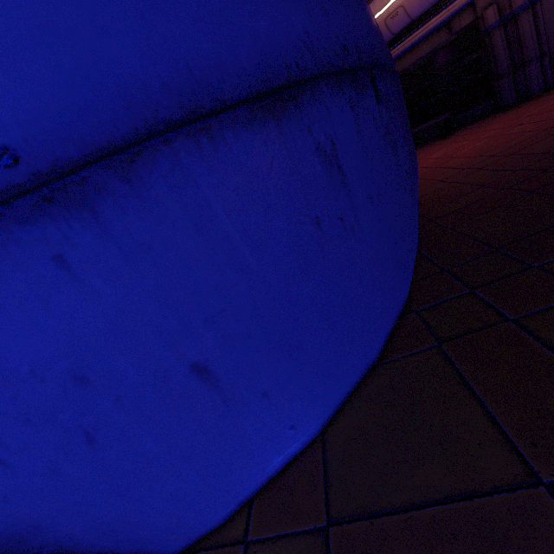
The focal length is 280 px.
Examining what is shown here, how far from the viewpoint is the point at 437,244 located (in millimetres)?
3066

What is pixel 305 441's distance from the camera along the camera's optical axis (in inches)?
64.6

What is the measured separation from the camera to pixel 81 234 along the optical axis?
2.64 ft

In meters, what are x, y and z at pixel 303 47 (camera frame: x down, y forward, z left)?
(-0.96, 1.16, -0.11)

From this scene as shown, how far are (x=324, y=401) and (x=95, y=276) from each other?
1.30 m

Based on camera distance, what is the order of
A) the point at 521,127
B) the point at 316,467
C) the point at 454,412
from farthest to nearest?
the point at 521,127
the point at 316,467
the point at 454,412

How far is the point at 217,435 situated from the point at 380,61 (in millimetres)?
2238

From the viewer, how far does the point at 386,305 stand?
1.84 meters

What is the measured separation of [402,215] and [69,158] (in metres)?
1.79

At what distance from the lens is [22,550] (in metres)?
1.00

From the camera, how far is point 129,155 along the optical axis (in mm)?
817

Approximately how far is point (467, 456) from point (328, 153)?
1.49 m

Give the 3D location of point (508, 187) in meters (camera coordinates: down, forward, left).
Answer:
(-1.11, 3.44, -2.88)

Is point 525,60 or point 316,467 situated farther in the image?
point 525,60

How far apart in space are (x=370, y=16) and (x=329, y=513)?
3060 millimetres

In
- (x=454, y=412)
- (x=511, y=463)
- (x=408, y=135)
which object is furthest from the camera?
(x=408, y=135)

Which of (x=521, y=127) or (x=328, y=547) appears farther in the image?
(x=521, y=127)

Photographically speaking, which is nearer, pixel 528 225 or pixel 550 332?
pixel 550 332

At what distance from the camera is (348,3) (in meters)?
1.51

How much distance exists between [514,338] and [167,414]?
1.90 m

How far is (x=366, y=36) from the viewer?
62.0 inches

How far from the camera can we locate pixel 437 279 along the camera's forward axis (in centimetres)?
251

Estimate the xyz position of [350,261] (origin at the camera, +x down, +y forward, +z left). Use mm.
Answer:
(-77, 1403, -371)
